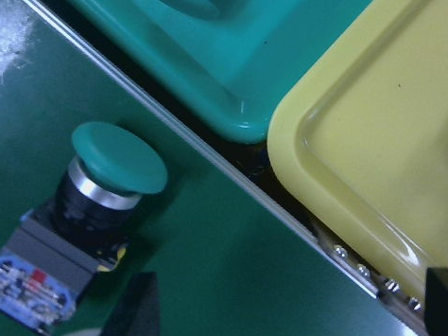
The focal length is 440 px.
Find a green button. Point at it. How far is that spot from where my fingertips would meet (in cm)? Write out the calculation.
Where the fingertips would meet: at (288, 279), depth ≈ 16.0 cm
Green button: at (123, 164), depth ≈ 16.5 cm
Forward = object depth − fingertip depth = 16.5 − 16.0 = 0.5 cm
Right of the fingertips ≈ -6.1 cm
Down from the fingertips ≈ -4.2 cm
Total distance = √(forward² + right² + down²) = √(0.5² + (-6.1)² + (-4.2)²) = 7.4 cm
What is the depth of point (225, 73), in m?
0.253
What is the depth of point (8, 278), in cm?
16.0
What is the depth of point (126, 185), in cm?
16.2
